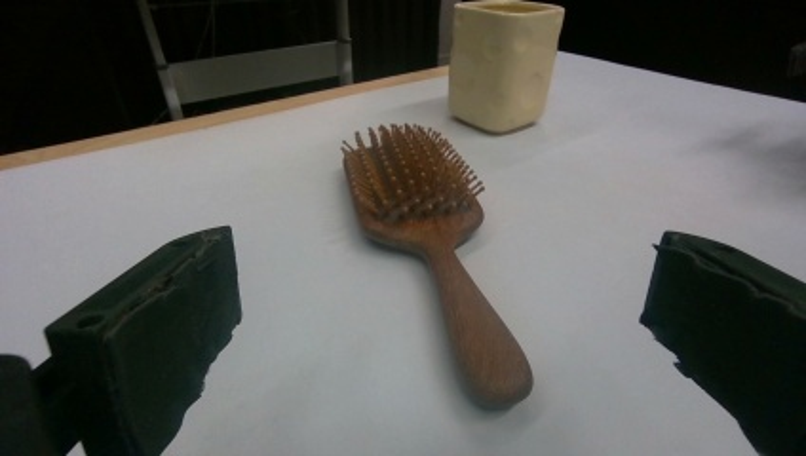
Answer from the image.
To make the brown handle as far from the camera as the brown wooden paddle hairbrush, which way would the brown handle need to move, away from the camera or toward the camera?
away from the camera
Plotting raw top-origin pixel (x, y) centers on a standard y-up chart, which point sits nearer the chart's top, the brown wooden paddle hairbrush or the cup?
the brown wooden paddle hairbrush
